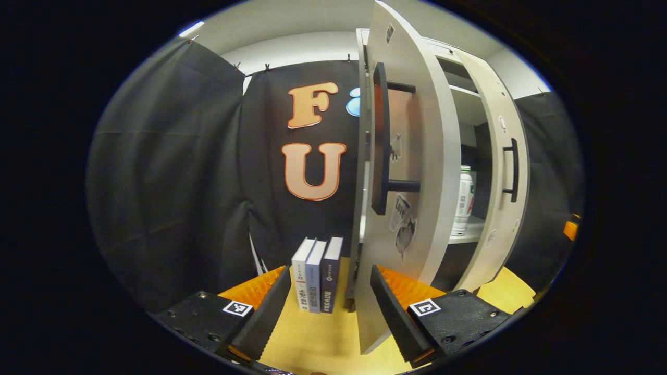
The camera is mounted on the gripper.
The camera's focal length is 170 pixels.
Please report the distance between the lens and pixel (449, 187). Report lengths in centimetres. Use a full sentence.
The distance from the camera to pixel (449, 187) is 9.0 centimetres.
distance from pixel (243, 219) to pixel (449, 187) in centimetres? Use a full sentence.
The distance of pixel (243, 219) from pixel (449, 187) is about 89.7 centimetres.
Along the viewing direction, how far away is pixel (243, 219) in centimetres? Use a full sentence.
In camera coordinates, pixel (243, 219) has a depth of 77.8 centimetres.
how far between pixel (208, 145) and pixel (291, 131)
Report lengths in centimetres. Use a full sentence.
The actual distance between pixel (208, 145) and pixel (291, 131) is close to 42.9 centimetres.
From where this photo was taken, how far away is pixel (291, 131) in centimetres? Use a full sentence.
The photo places pixel (291, 131) at a depth of 80.1 centimetres.
